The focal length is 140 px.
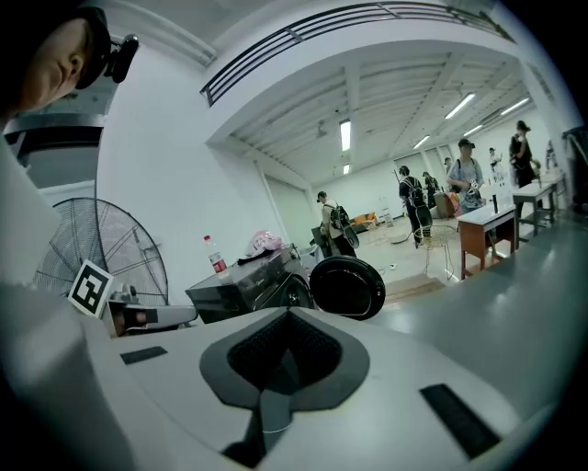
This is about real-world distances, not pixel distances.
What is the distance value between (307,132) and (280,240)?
255.7 cm

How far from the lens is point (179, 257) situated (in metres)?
0.881

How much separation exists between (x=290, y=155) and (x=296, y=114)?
1.348 m

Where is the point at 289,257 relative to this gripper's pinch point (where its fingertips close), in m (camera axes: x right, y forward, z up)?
(-0.002, 0.742, -0.058)

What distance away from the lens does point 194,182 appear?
1.154 m

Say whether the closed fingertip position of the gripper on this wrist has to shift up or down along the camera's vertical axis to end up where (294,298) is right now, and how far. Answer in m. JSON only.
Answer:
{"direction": "down", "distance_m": 0.333}

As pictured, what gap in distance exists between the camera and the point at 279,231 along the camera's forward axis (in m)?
2.508

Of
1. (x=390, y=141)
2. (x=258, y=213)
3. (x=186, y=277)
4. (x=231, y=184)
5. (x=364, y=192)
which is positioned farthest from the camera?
(x=364, y=192)

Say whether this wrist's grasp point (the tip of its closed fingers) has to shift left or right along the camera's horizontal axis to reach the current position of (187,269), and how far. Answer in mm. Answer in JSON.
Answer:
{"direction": "left", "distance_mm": 788}

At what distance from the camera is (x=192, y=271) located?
941 millimetres

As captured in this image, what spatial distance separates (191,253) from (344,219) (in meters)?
2.325

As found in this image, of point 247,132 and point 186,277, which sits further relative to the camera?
point 247,132

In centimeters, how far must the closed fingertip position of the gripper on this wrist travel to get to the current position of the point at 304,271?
89.6

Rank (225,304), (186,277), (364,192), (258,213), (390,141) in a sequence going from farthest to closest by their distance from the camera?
1. (364,192)
2. (390,141)
3. (258,213)
4. (186,277)
5. (225,304)

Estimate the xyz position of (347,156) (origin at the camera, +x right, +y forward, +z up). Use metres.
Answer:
(1.896, 4.062, 2.766)

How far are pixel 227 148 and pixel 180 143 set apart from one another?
2.653 ft

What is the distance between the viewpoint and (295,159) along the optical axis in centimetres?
336.7

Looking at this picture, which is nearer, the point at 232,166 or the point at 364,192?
the point at 232,166

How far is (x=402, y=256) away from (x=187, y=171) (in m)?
3.513

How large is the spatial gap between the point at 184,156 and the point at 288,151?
2.338 m

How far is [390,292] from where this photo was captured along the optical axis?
133.4 centimetres

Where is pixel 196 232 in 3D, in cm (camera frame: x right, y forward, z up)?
(-83.0, 107.2, 6.1)

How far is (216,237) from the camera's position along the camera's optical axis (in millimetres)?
1254

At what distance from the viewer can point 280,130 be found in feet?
6.705

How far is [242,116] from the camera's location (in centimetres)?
121.6

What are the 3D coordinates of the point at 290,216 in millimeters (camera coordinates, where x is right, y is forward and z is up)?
(-13, 3523, 580)

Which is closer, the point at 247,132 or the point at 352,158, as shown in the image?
the point at 247,132
